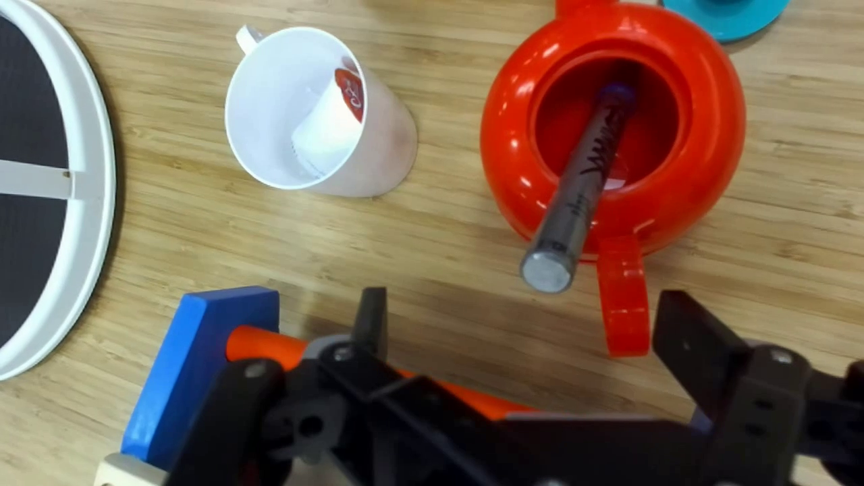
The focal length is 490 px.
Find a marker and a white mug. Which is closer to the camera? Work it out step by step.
Marker: pixel (582, 192), depth ~ 15.6 cm
White mug: pixel (389, 151), depth ~ 24.8 cm
Comparison: 15.6 < 24.8
Closer: marker
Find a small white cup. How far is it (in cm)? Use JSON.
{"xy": [327, 131], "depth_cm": 24.9}
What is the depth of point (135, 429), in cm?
21.4
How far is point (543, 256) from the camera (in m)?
0.133
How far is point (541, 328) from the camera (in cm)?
27.0
